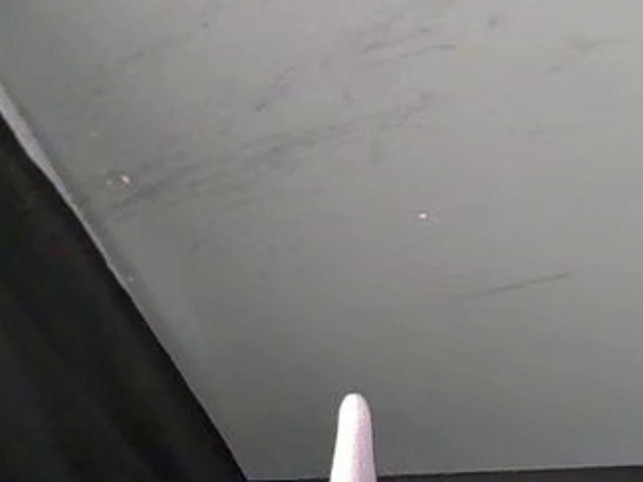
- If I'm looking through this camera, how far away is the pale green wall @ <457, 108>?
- 66.3 cm
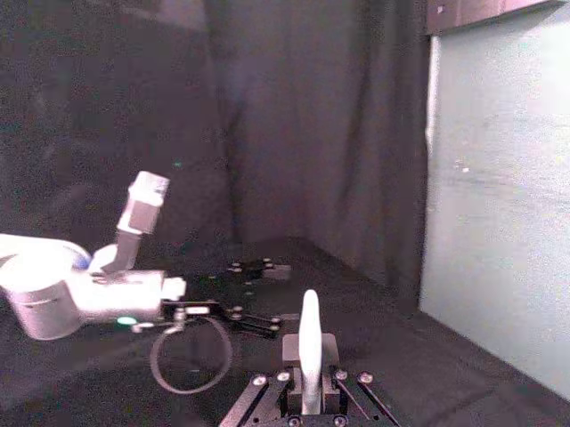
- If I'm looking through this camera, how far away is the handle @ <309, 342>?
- 13.9 cm
